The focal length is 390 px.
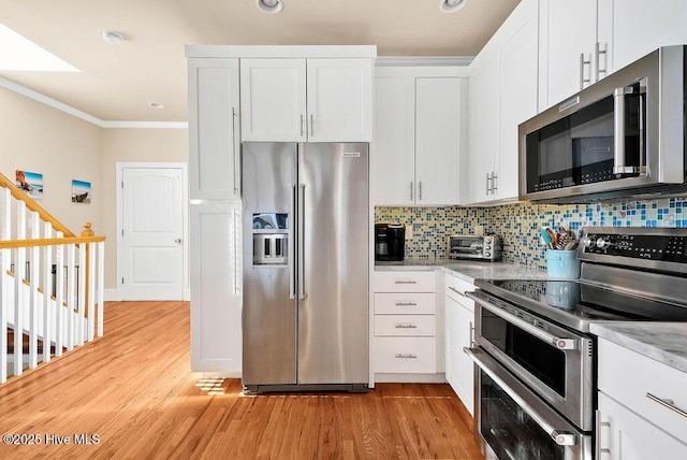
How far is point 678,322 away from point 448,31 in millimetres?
2587

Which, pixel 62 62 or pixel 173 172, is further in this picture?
pixel 173 172

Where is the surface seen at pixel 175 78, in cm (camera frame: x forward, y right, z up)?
(404, -174, 157)

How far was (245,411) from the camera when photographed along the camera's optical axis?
246 centimetres

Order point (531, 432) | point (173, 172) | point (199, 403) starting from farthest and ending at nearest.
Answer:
1. point (173, 172)
2. point (199, 403)
3. point (531, 432)

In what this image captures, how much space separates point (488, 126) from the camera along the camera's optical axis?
2.62m

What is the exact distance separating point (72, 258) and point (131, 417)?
6.64 ft

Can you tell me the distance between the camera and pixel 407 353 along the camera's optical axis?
2.78 m

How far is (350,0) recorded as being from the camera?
8.42 feet

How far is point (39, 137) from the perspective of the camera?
4.66m

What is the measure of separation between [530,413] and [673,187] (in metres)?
0.92

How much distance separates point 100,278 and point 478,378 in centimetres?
376

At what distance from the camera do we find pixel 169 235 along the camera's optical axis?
19.0 ft

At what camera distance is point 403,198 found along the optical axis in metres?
3.07

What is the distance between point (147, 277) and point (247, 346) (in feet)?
12.7

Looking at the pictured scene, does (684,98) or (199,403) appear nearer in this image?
(684,98)

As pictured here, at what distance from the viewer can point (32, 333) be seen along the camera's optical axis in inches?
123

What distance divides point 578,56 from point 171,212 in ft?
18.1

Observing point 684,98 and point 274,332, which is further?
point 274,332

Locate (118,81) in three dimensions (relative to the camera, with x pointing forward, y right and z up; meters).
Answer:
(4.13, -2.39, 1.58)

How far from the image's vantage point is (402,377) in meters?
2.85

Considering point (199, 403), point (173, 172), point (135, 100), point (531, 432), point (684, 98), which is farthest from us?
point (173, 172)

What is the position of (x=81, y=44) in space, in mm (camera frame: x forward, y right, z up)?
(3283, -2214, 1562)
